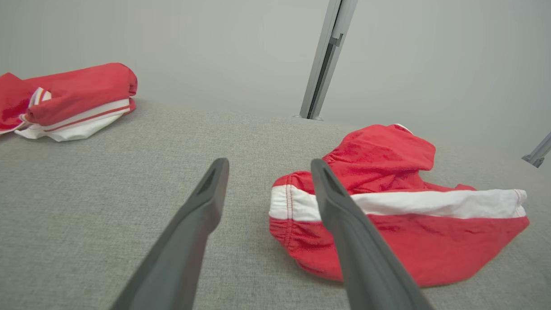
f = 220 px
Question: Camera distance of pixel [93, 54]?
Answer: 0.579 metres.

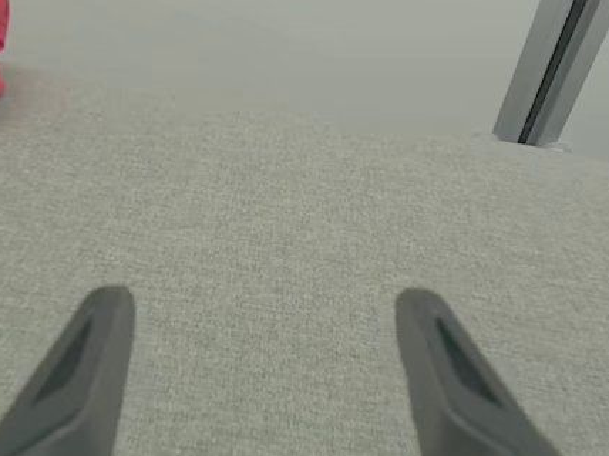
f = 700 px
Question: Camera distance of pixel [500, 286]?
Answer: 0.268 metres.

